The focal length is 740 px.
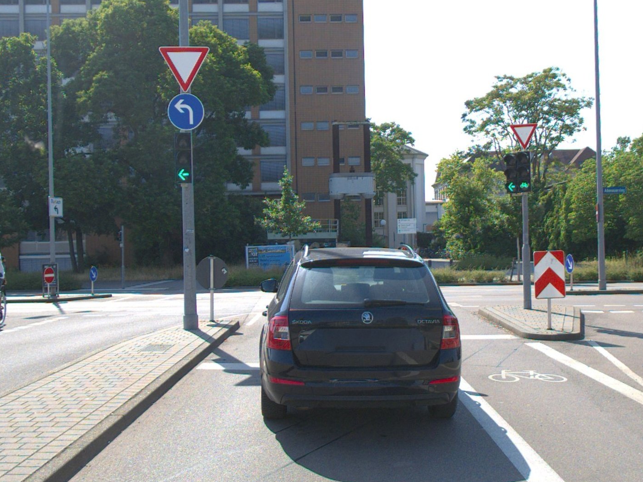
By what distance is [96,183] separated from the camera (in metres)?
47.8

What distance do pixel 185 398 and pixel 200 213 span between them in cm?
4556

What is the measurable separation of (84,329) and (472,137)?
192 ft

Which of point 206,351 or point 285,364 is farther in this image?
point 206,351

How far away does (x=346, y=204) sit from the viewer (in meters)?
66.8

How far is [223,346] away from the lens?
1124 centimetres

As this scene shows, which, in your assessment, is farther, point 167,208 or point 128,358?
point 167,208

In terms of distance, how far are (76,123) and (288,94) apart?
31366 mm

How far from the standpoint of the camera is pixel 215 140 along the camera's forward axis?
54762 millimetres

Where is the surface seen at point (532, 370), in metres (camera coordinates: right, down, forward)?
(2.55, 1.50, 8.84)

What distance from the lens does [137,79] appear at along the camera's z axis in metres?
49.9

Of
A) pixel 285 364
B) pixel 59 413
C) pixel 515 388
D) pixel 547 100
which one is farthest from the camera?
pixel 547 100

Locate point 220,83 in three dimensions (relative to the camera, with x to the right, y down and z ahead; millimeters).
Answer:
(-7076, -10495, 51991)

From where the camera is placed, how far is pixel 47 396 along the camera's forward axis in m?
6.99

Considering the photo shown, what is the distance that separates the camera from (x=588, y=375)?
8568 mm

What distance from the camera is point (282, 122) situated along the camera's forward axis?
78.3m

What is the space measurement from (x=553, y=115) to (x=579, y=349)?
55.3m

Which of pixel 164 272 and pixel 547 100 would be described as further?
pixel 547 100

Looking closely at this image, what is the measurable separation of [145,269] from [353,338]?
1921 inches

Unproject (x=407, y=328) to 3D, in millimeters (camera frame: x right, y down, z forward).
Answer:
(645, 629, 5518)

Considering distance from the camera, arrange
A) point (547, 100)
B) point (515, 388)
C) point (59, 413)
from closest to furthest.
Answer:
1. point (59, 413)
2. point (515, 388)
3. point (547, 100)

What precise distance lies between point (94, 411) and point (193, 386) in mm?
1825

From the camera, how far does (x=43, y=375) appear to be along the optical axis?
9008mm
